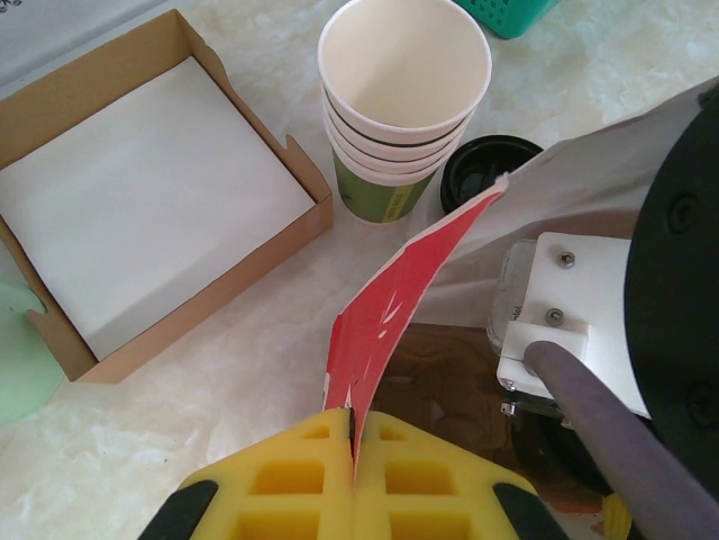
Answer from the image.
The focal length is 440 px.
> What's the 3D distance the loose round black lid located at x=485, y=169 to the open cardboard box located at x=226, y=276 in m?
approx. 0.221 m
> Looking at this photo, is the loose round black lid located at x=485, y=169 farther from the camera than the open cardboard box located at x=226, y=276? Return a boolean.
true
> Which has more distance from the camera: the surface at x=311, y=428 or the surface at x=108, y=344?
the surface at x=108, y=344
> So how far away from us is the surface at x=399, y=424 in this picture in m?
approx. 0.084 m
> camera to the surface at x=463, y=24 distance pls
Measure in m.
approx. 0.230 m
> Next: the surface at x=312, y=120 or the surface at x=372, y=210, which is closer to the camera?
the surface at x=372, y=210
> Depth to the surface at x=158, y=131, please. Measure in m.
approx. 0.370 m
